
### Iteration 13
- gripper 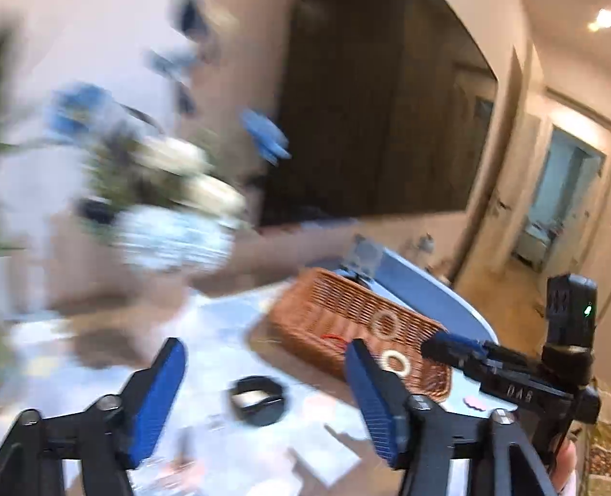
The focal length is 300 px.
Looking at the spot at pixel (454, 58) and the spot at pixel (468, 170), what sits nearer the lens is the spot at pixel (454, 58).
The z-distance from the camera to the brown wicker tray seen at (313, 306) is 528 mm.

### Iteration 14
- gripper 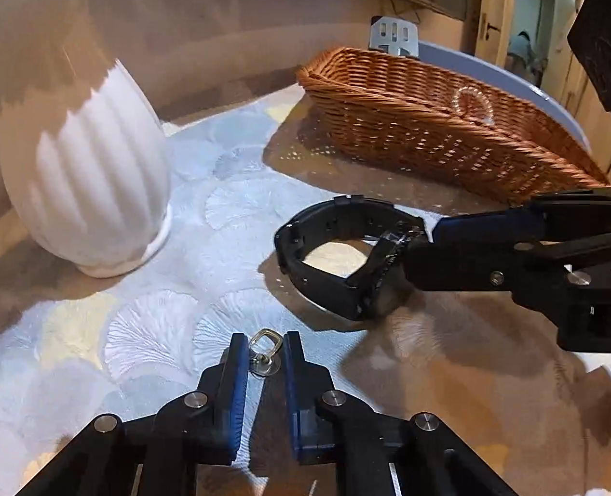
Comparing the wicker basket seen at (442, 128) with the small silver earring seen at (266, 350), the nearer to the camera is the small silver earring.
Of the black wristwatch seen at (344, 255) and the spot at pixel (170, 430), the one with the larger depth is the black wristwatch seen at (344, 255).
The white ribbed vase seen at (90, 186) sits 96 mm from the camera.
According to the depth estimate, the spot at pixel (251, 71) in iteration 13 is 361 mm from the camera.
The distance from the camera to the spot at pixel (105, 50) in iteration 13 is 213 mm.
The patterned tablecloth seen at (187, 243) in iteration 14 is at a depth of 162 mm.
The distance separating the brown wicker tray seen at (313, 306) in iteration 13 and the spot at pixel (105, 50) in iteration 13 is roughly 504 mm.
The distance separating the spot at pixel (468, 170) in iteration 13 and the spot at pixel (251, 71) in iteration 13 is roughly 823 mm.
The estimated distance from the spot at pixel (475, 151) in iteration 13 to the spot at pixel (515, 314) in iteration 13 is 2327 mm.
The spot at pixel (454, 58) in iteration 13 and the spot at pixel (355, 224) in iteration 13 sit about 513 mm from each other.
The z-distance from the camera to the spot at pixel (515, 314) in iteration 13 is 2366 mm.
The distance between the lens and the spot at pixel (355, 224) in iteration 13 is 752 mm.
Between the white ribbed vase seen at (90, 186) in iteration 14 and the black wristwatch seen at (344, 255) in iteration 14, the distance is 129 mm.
